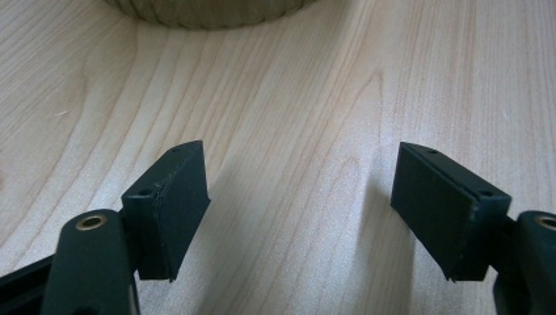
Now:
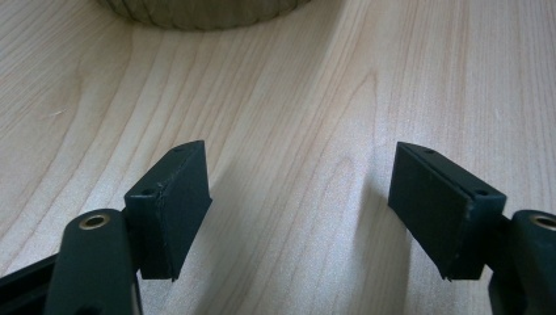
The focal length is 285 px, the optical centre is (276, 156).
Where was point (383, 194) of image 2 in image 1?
[388, 195]
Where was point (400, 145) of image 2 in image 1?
[403, 145]
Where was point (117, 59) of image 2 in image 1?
[122, 59]
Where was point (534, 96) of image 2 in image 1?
[542, 96]
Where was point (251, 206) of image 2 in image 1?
[256, 207]
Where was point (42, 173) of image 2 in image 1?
[48, 173]
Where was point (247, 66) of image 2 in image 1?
[252, 65]
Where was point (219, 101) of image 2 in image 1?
[224, 101]
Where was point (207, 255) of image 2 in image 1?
[213, 255]
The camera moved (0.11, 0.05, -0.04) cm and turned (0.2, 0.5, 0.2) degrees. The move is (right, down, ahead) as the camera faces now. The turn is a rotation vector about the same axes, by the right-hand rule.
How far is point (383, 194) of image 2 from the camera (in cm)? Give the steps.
Match in image 1: (388, 195)
Lens distortion: small
With the camera's turn undone = (388, 195) rotated by (-0.2, -0.5, -0.2) degrees = (385, 195)
Shift in x = 385 - 383 = 2 px, too small to triangulate
Estimated depth ~ 10.6 cm
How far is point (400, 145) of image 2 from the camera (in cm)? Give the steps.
Match in image 1: (403, 145)
Lens distortion: small
With the camera's turn undone = (403, 145) rotated by (-0.2, -0.5, -0.2) degrees = (400, 146)
Shift in y = 146 - 145 = 1 px, too small to triangulate
Estimated depth ~ 8.9 cm
